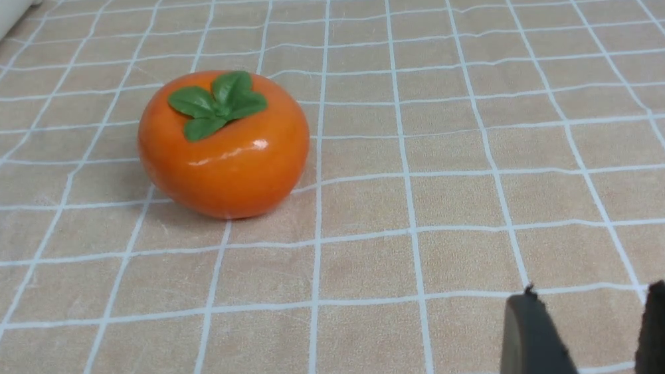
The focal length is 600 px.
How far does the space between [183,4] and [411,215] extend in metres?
0.33

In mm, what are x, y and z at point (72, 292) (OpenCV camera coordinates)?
(-125, 51, 297)

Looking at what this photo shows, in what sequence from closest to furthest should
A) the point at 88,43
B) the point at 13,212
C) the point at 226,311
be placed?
the point at 226,311, the point at 13,212, the point at 88,43

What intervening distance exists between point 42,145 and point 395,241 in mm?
241

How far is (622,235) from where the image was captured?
0.28 meters

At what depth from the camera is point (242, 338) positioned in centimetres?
26.6

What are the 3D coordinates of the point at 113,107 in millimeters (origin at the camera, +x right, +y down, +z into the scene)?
(-149, -54, 420)

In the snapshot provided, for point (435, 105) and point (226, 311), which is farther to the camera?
point (435, 105)

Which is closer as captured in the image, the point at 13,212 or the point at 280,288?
the point at 280,288

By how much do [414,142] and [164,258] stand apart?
0.508 feet

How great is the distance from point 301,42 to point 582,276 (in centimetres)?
27.8

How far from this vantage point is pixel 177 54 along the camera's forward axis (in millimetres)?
466

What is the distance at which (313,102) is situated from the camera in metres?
0.40

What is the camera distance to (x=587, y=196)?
0.31m

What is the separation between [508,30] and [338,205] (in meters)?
0.21

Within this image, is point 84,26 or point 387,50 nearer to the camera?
point 387,50

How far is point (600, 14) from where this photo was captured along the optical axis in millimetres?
445

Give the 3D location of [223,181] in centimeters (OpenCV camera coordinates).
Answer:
(-5.1, -0.2, 28.7)

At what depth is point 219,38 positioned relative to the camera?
479mm

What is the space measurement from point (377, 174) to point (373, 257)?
61mm

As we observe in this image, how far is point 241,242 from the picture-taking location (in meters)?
0.31

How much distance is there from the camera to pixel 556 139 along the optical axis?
344 mm

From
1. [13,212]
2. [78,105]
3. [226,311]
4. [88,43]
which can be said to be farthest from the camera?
[88,43]
